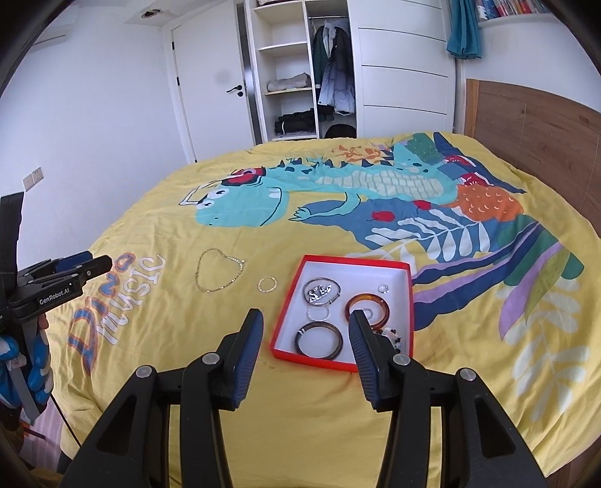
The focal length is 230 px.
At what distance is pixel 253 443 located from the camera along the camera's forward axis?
229 millimetres

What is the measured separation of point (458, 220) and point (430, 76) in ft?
4.37

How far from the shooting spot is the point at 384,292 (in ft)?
1.33

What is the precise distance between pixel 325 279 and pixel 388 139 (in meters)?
1.05

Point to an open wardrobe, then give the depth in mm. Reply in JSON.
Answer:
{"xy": [296, 68], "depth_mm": 1524}

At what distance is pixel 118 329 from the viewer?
37.0 centimetres

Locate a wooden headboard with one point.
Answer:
[526, 124]

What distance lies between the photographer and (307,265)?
1.519 ft

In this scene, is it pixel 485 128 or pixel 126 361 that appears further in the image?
pixel 485 128

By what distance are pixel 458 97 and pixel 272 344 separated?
1.89 meters

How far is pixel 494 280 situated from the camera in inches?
14.25

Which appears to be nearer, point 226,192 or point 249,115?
point 226,192

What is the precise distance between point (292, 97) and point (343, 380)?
2.05 metres

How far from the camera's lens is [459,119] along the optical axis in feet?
3.89

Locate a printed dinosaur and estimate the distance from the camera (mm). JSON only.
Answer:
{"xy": [263, 203], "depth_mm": 711}

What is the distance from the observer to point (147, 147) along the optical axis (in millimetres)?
1630

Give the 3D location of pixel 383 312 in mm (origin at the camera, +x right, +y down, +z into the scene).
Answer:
(134, 96, 375)

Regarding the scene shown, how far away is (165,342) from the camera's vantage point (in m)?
0.36

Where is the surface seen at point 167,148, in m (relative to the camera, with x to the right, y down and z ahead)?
(-1.443, -1.120, 1.913)

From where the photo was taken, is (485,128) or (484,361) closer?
(484,361)
